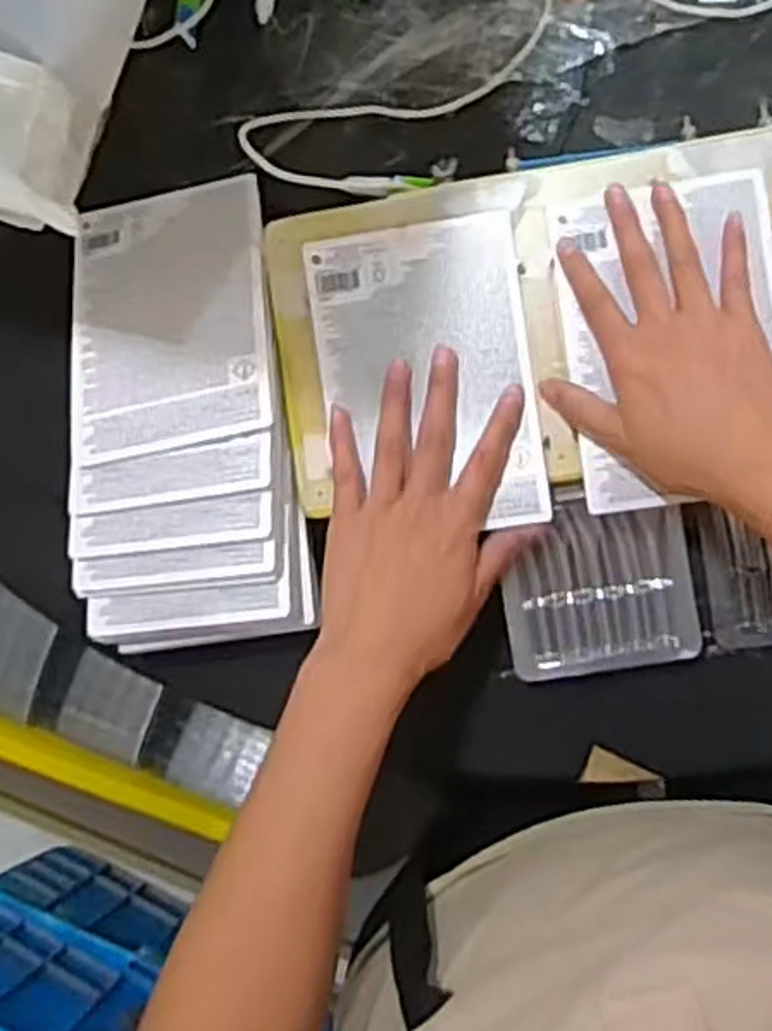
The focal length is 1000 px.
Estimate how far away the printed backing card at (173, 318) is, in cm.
57.1
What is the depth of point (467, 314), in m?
0.540
